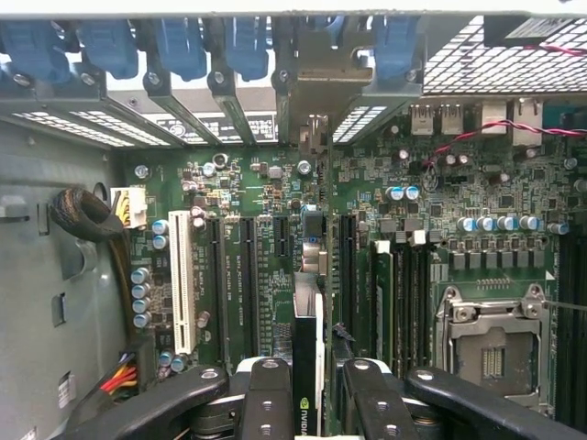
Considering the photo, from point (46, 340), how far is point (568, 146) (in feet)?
1.021

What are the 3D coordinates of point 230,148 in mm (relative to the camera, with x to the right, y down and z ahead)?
(-38, -47, 223)

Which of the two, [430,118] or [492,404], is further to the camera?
[430,118]

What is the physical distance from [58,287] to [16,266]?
0.092 feet

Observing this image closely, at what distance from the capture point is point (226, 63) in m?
0.109

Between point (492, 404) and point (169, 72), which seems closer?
point (492, 404)

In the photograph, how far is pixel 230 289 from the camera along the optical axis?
22.7cm

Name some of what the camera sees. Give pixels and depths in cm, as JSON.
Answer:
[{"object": "blue slot latches", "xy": [178, 45], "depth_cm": 9.9}, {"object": "motherboard", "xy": [275, 183], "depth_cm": 22.5}, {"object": "gpu", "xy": [306, 343], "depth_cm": 12.0}]

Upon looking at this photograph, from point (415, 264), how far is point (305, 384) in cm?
13.2

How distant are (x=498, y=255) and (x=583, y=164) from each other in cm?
8.1

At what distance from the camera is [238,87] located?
0.376ft

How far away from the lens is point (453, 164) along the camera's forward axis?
220mm

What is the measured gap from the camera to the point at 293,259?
22.8 cm

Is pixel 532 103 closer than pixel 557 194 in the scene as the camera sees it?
Yes

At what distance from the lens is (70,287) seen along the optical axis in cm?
17.6

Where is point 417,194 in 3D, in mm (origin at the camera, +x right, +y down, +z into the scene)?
(76, -18, 220)

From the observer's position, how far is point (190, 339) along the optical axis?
0.713 feet

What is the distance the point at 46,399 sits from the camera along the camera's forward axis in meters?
0.157
